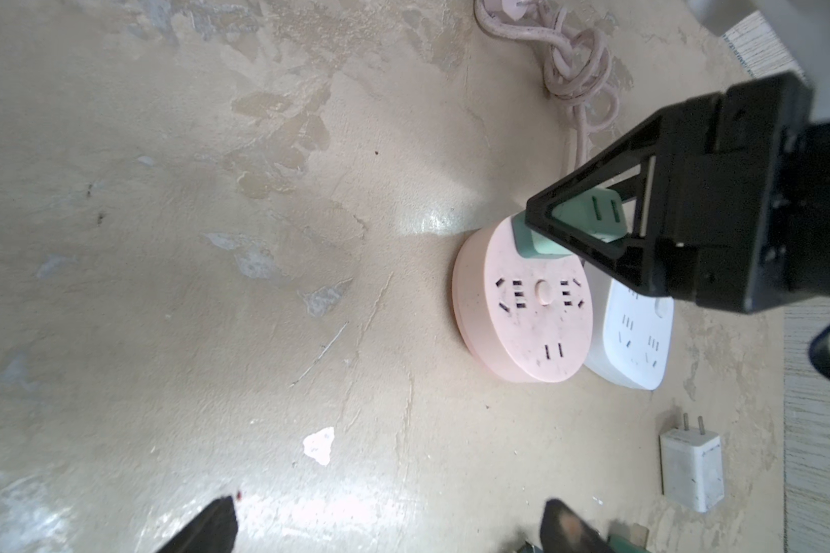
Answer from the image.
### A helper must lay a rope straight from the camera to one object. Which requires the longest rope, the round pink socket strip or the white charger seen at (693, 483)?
the white charger

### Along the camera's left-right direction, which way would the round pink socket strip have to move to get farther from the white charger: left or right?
left

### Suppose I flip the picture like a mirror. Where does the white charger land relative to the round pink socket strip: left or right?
left

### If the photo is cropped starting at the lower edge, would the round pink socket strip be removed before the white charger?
no

